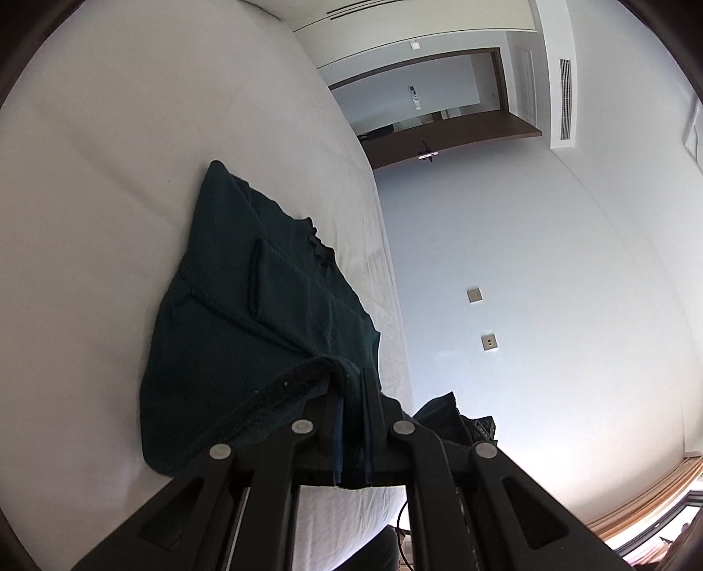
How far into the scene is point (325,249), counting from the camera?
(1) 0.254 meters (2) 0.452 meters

2

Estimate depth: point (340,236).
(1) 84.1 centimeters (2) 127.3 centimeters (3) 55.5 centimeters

3

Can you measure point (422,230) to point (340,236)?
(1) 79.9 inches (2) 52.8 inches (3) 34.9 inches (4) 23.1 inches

2

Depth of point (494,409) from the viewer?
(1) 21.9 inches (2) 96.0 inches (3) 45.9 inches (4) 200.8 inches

3

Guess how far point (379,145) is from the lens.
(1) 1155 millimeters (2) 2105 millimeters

2

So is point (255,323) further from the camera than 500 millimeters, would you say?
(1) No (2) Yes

1

